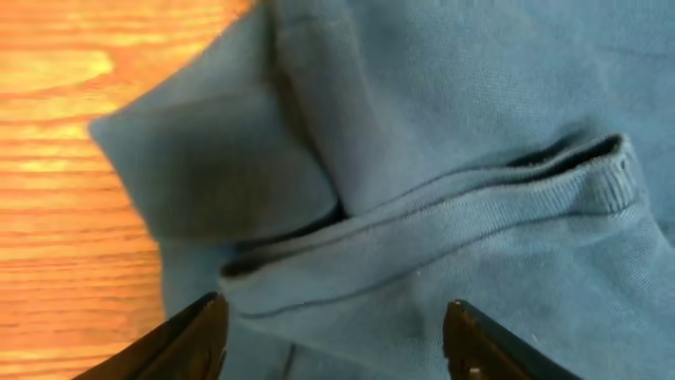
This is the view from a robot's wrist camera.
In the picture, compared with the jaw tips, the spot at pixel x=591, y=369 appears lower.
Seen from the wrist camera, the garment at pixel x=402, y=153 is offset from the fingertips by 2.3 cm right.
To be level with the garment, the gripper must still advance 4.4 cm.
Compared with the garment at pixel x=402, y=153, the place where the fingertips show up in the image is lower.
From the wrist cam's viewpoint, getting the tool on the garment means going up.
